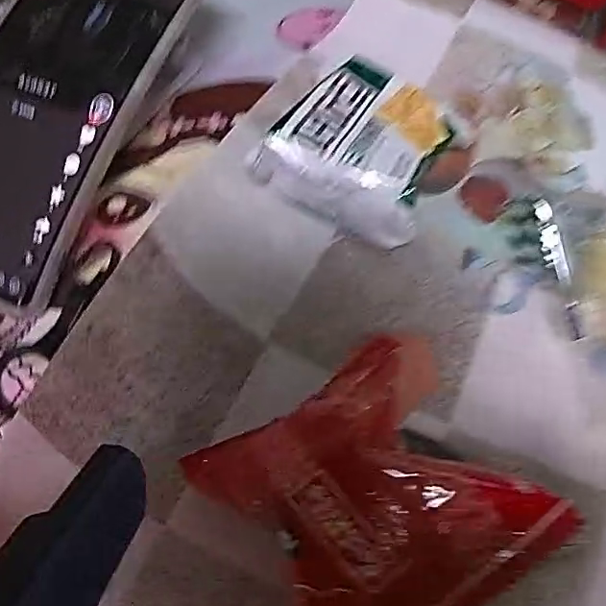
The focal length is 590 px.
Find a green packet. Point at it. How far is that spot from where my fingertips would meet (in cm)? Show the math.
Where the fingertips would meet: at (388, 437), depth ≈ 13.1 cm
Green packet: at (351, 153), depth ≈ 19.6 cm
Forward = object depth - fingertip depth = 19.6 - 13.1 = 6.5 cm
Right of the fingertips ≈ -1.2 cm
Down from the fingertips ≈ -7.9 cm
Total distance = √(forward² + right² + down²) = √(6.5² + (-1.2)² + (-7.9)²) = 10.3 cm
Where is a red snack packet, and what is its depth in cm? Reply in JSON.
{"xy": [404, 544], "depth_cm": 11.5}
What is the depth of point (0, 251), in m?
0.16
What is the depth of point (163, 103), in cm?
23.3
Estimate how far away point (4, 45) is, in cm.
17.5
